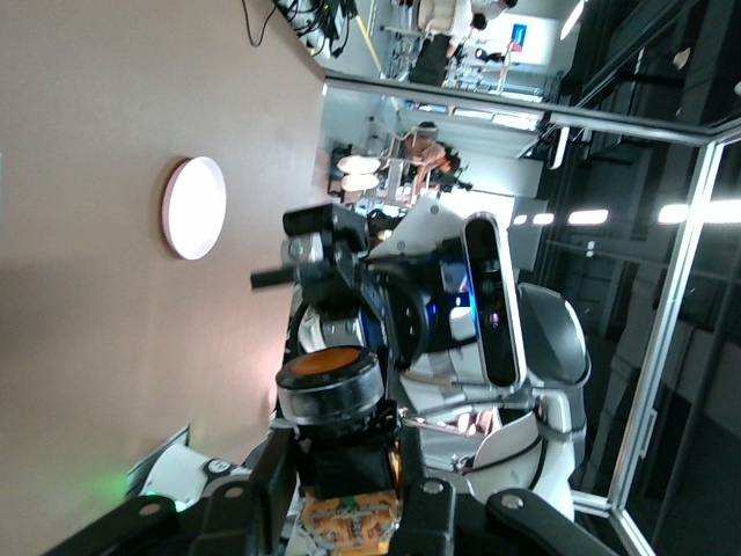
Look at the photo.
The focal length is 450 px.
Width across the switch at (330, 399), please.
approx. 3.7 cm
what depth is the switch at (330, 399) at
approx. 14.9 cm
